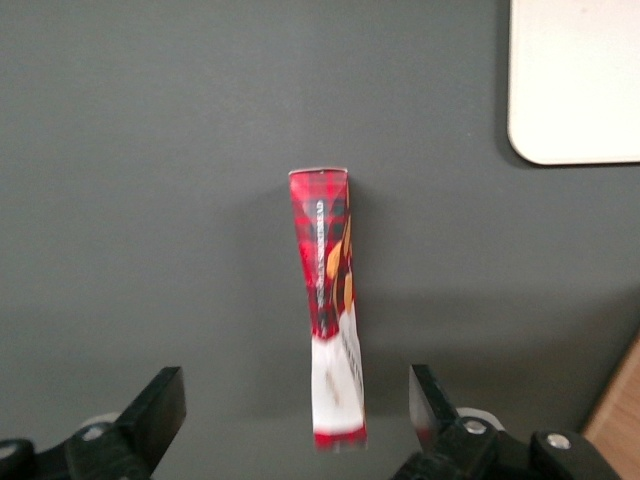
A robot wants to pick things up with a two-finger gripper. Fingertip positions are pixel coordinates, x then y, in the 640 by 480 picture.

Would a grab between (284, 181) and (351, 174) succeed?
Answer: No

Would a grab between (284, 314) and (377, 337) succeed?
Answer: Yes

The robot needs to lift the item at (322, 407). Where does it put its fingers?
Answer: [[297, 310], [361, 305]]

